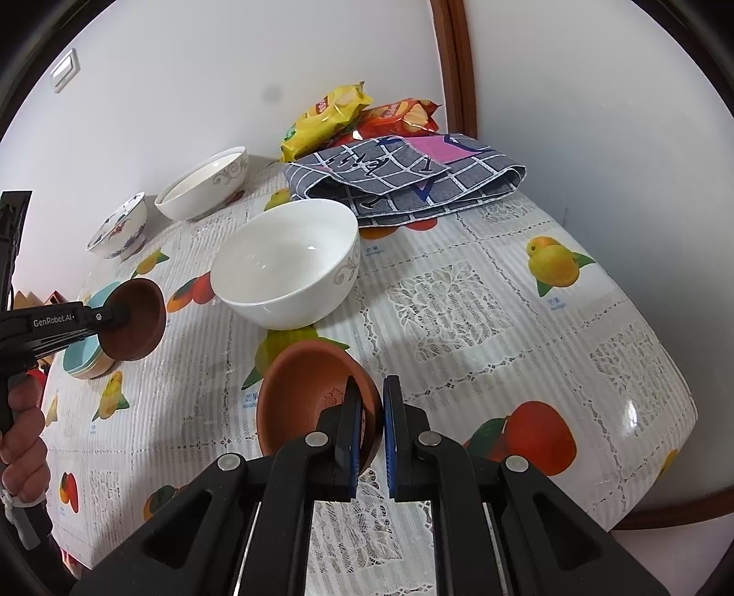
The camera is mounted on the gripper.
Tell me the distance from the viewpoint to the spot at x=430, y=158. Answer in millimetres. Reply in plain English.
The spot at x=430, y=158 sits 303mm from the camera.
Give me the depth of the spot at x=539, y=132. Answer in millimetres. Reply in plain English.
The spot at x=539, y=132 sits 333mm from the camera.
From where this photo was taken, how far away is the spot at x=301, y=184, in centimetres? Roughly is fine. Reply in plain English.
The estimated depth of the spot at x=301, y=184 from the camera is 25cm.
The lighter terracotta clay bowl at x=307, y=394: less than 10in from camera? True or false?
true
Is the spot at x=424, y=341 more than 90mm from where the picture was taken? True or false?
true
